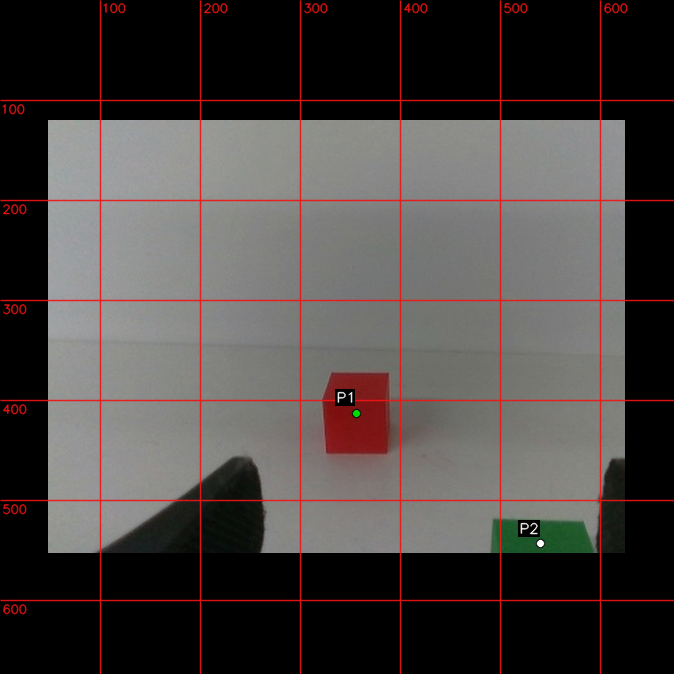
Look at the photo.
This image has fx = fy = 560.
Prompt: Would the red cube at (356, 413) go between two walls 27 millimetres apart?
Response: no

